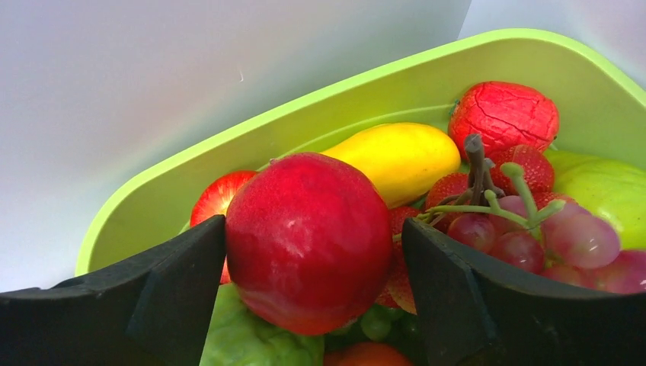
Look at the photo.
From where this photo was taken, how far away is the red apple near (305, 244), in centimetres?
It's 11.4 cm away.

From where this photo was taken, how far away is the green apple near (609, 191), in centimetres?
It's 18.2 cm away.

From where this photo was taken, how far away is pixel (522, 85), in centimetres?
It's 23.4 cm away.

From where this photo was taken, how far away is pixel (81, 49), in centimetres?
It's 13.4 cm away.

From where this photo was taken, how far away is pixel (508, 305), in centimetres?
It's 6.8 cm away.

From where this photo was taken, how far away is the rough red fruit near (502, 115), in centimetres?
It's 21.4 cm away.

